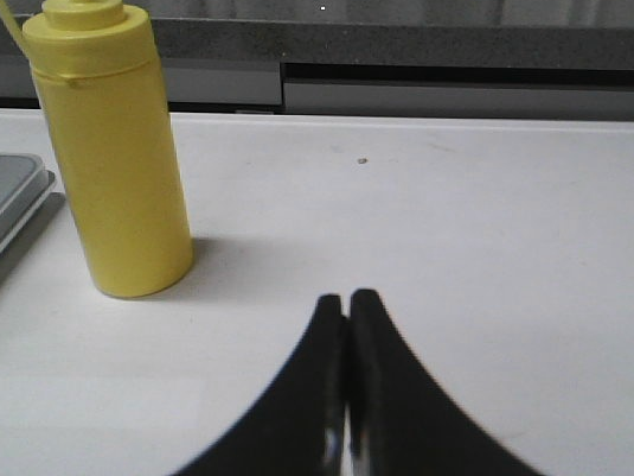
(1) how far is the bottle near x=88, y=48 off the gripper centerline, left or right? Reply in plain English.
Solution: Close to 12.6 cm left.
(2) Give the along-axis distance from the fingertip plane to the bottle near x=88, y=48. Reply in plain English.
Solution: Roughly 18.0 cm ahead of the tips.
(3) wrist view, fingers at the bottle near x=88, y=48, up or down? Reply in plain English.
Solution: Up, in the camera frame.
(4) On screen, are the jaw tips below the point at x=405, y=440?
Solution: No.
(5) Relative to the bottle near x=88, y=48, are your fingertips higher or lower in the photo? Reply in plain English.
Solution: In the photo, the fingertips appear lower than the bottle near x=88, y=48.
